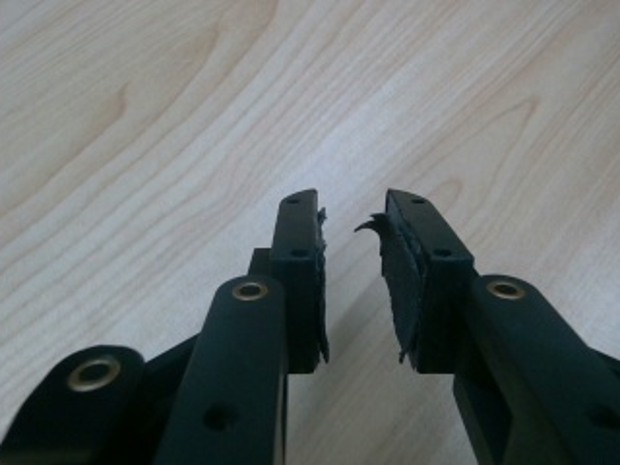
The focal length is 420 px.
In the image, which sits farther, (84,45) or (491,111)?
(84,45)

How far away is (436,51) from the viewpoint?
173 mm

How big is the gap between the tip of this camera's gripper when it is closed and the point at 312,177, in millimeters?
47

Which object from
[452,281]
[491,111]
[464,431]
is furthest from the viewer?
[491,111]

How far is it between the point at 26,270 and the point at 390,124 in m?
0.139

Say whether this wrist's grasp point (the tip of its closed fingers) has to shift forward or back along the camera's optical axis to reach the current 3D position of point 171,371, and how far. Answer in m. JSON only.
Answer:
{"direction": "back", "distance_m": 0.044}

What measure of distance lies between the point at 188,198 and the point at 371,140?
0.229ft

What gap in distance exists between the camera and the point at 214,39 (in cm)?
18.9

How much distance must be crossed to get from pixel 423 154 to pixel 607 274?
7.0 cm

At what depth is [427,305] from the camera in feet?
0.246

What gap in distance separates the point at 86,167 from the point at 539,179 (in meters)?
0.166

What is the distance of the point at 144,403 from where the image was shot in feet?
0.200

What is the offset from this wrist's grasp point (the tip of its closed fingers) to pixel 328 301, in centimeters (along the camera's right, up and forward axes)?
(-0.7, -1.9, 1.9)

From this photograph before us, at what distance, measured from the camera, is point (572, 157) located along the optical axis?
14.5cm

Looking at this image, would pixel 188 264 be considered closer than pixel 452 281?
No

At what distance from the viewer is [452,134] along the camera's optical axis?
0.154m

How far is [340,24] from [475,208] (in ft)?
0.345

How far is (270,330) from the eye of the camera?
0.218 ft

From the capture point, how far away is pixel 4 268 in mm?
146

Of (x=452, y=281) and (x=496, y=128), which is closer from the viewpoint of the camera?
(x=452, y=281)

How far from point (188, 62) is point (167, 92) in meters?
0.018

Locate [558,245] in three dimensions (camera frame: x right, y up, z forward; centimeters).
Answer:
(7.9, -0.4, 13.1)

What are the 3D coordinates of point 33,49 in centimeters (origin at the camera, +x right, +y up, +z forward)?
(-12.8, 8.5, 19.7)

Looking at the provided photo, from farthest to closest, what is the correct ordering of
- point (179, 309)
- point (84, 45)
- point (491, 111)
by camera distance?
point (84, 45)
point (491, 111)
point (179, 309)

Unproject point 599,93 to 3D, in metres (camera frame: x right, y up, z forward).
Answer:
(0.111, 0.053, 0.157)

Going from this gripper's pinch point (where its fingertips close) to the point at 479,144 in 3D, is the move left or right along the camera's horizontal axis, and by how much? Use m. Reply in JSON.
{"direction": "right", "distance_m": 0.049}

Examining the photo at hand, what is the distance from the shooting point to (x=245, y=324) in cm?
6.8
